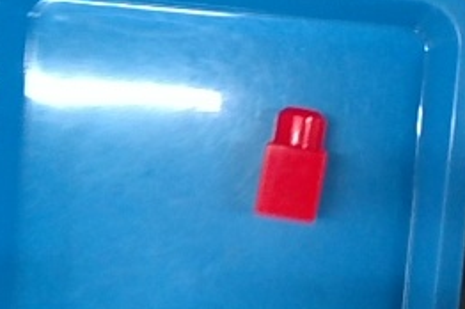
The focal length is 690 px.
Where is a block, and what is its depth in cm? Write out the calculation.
Location: (291, 164)
Edges: (285, 218), (304, 108)
Span in the image = √((304 − 285)² + (218 − 108)²) = 112 px
Physical span ≈ 5.7 cm
Depth = focal length × physical span / span in the image = 690 × 5.7 / 112 = 35.1 cm
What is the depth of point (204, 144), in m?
0.374
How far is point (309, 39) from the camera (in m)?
0.373
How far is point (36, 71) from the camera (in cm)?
36.7
